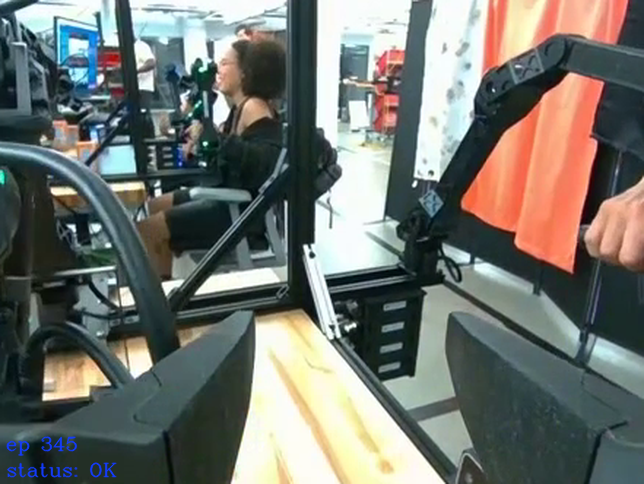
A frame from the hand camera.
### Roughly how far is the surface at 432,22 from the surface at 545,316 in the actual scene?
Just about 248 cm.

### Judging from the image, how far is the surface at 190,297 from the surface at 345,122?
422 cm or so.

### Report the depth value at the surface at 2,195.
Around 15 cm.

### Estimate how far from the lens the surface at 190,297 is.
Close to 76 cm.

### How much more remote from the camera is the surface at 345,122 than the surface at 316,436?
By about 424 cm.

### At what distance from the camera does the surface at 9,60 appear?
The camera is 23 cm from the surface at 9,60.

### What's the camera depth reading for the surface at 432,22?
It's roughly 391 cm from the lens.

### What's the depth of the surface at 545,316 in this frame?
308 cm, roughly.

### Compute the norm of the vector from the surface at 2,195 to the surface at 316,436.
approx 44 cm

